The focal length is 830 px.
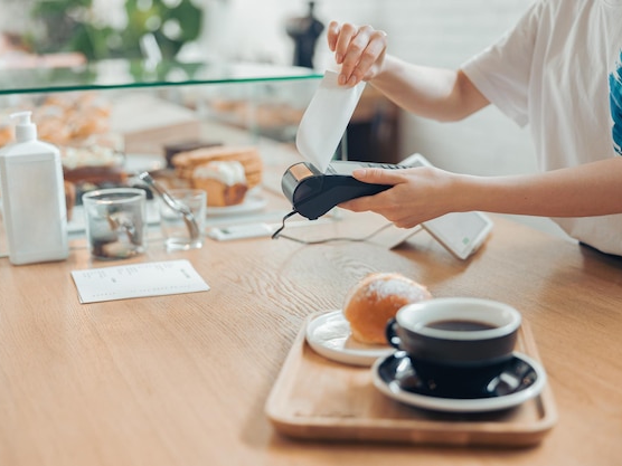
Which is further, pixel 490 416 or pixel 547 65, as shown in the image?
pixel 547 65

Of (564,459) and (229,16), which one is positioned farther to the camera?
(229,16)

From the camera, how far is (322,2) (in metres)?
4.52

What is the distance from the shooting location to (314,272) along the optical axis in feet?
4.58

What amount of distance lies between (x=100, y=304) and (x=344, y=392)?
0.50m

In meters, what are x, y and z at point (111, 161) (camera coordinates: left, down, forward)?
(0.46, -0.16, 1.89)

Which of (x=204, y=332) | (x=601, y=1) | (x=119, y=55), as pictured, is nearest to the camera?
(x=204, y=332)

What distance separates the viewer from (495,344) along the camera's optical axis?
0.79 meters

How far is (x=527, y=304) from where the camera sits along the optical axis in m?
1.23

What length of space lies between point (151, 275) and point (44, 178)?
0.86 ft

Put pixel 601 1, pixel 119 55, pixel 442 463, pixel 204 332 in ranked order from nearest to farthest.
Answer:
pixel 442 463 → pixel 204 332 → pixel 601 1 → pixel 119 55

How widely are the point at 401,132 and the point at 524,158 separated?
96cm

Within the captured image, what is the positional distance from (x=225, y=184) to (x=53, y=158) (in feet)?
1.36

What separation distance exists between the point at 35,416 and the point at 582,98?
1044mm

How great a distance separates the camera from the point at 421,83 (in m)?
1.67

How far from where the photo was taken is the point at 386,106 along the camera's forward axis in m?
3.81

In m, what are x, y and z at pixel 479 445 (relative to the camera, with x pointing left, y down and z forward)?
(-0.16, 0.20, 0.80)

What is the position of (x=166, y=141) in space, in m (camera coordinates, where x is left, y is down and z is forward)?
(0.39, -0.25, 2.22)

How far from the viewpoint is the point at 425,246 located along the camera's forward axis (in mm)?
1554

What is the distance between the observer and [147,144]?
221cm

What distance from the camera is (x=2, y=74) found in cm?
203

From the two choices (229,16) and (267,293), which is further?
(229,16)

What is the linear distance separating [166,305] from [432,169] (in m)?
0.44
